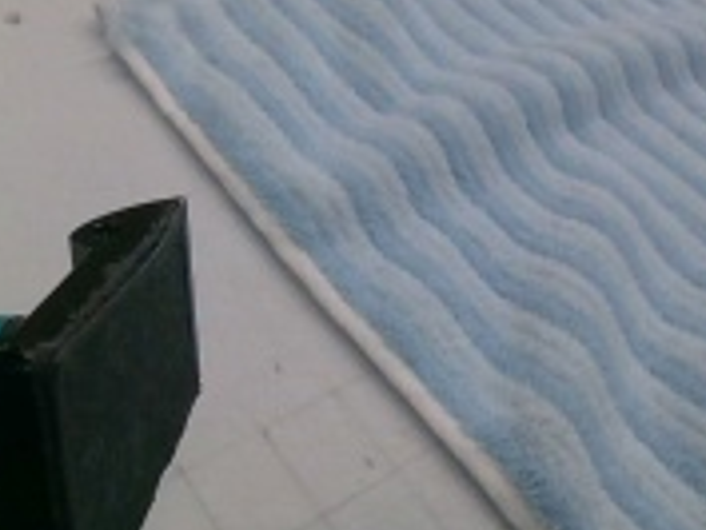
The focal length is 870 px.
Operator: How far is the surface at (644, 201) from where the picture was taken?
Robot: Maybe 10.7 in.
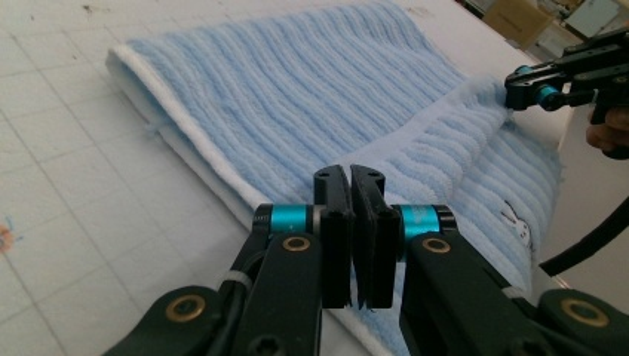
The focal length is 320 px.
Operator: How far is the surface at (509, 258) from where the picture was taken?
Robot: Maybe 6.5 in.
